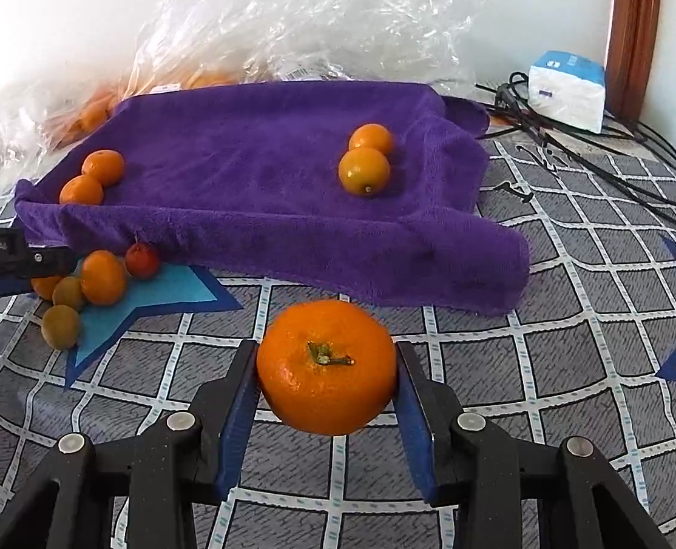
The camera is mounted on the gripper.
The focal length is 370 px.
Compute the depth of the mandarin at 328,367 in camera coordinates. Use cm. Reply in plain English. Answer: The range from the camera to the mandarin at 328,367 is 9.2 cm.
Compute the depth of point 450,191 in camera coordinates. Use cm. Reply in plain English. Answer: The range from the camera to point 450,191 is 20.1 cm.
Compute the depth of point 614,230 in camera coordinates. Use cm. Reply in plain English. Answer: The range from the camera to point 614,230 is 20.9 cm.
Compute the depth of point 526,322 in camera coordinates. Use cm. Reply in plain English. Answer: The range from the camera to point 526,322 is 16.9 cm.
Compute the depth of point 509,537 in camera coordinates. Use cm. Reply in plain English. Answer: The range from the camera to point 509,537 is 4.5 cm.
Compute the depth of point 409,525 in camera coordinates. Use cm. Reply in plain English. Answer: The range from the camera to point 409,525 is 11.6 cm.
